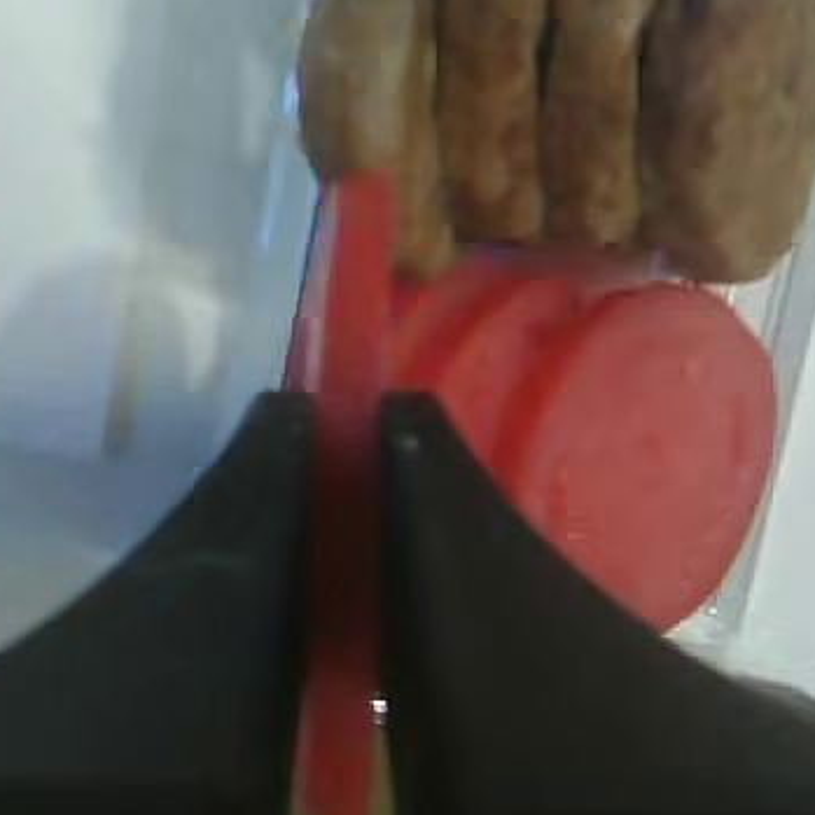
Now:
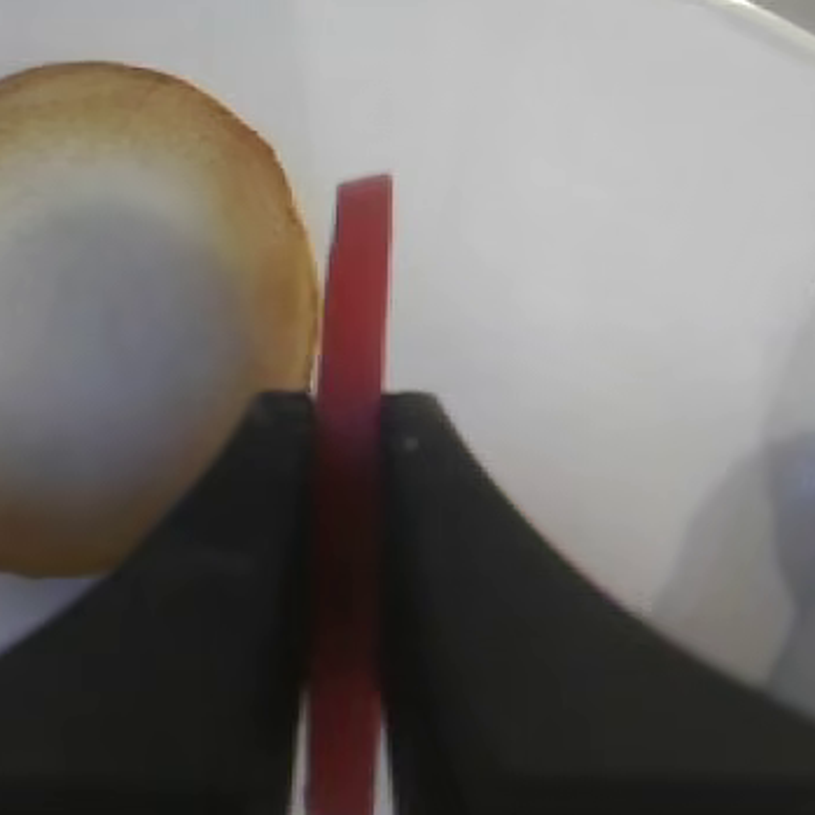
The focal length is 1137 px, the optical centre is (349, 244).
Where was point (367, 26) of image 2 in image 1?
out of view
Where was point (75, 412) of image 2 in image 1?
out of view
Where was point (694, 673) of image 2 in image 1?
on the gripper
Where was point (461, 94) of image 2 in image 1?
out of view
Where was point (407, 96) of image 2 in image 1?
out of view
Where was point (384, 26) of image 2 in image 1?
out of view
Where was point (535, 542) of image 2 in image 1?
on the gripper
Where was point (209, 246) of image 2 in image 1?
out of view
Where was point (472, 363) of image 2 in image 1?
out of view
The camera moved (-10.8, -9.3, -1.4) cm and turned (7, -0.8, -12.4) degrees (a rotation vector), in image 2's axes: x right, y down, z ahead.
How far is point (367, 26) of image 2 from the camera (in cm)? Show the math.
In image 1: out of view, so can't triangulate
Depth: about 24.1 cm
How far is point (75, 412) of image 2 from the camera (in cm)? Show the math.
In image 1: out of view, so can't triangulate
Depth: about 21.2 cm
